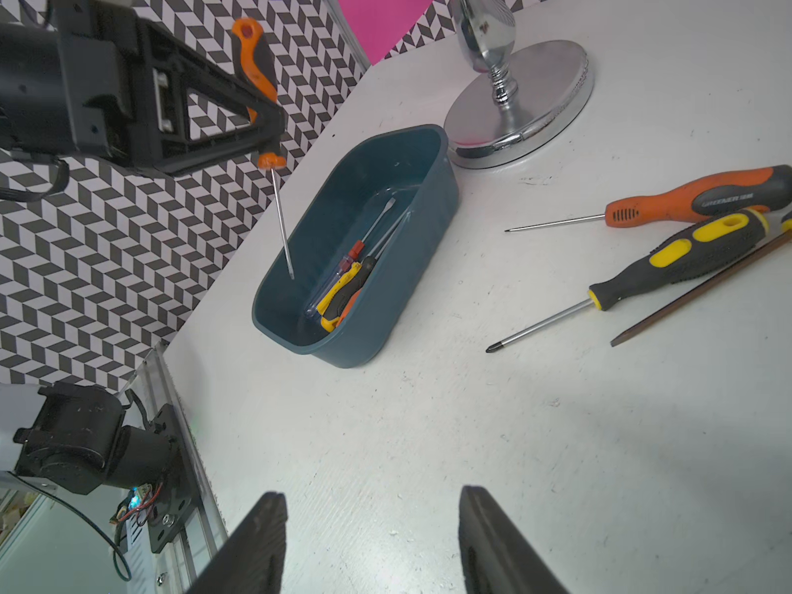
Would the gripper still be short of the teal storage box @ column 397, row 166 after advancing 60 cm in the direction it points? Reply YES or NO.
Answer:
NO
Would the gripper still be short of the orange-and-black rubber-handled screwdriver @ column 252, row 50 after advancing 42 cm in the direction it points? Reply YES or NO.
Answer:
NO
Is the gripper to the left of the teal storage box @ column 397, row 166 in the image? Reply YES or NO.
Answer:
YES
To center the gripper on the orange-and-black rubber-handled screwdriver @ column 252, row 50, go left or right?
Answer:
Left, no doubt.
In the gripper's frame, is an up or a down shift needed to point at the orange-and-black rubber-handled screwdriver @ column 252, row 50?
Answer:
Shift up.
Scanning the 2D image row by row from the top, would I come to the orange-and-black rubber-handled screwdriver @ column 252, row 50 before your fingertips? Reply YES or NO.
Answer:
YES.
